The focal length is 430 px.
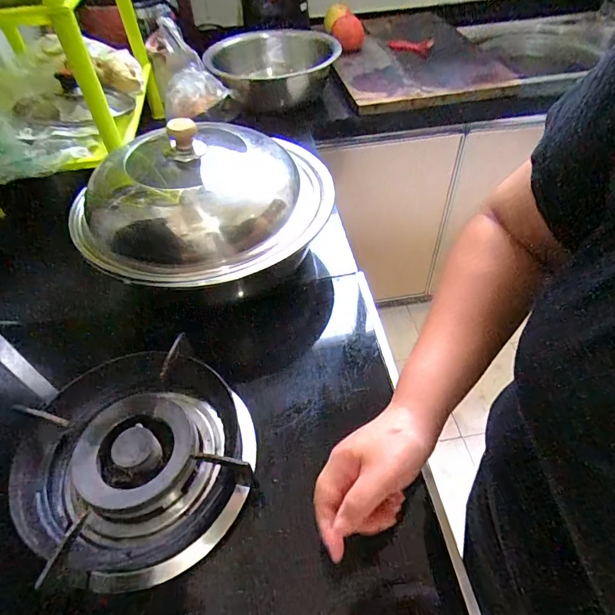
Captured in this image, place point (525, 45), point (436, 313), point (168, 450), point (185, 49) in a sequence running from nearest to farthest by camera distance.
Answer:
1. point (436, 313)
2. point (168, 450)
3. point (185, 49)
4. point (525, 45)

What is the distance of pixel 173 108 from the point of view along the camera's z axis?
90.9 centimetres

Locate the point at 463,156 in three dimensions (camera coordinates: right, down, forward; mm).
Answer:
(416, -404, 1138)

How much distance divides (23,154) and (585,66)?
1.602 meters

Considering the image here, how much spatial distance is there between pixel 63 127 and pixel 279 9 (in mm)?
824

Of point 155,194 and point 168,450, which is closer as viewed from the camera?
point 168,450

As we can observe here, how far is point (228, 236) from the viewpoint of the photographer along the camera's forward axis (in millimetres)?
505

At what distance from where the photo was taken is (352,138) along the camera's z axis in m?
1.014

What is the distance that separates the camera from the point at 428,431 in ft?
1.071

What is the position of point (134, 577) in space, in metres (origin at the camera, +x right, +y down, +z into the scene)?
(-0.151, 0.236, 0.372)

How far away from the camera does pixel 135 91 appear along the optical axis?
823 millimetres

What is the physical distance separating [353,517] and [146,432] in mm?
235

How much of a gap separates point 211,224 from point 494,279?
0.312 metres

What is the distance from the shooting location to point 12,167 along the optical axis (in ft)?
2.029

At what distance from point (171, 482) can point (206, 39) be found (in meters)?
1.370

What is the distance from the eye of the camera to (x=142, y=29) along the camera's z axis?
1026mm

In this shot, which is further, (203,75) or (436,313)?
(203,75)

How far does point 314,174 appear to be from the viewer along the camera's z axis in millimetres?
597

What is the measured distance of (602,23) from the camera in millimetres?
1315

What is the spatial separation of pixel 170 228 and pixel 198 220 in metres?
0.035

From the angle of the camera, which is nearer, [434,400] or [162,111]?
[434,400]

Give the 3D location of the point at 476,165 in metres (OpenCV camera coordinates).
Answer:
(0.472, -0.397, 1.185)

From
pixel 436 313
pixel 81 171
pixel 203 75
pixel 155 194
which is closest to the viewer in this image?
pixel 436 313
